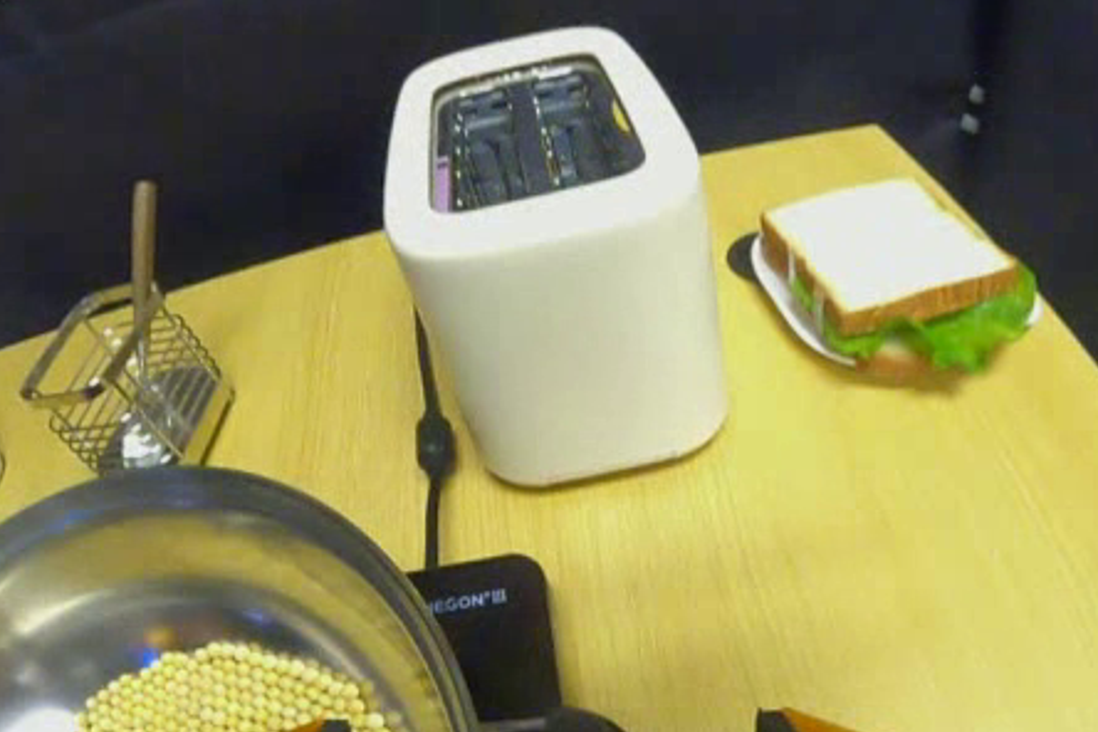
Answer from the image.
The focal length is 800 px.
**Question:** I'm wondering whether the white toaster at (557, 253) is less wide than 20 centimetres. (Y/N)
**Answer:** Y

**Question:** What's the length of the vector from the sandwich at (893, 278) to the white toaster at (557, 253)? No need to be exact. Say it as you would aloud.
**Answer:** nineteen centimetres

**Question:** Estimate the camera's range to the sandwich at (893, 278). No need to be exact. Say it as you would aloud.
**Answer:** thirty-six centimetres

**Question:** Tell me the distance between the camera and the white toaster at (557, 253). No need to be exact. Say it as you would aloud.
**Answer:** twenty-eight centimetres

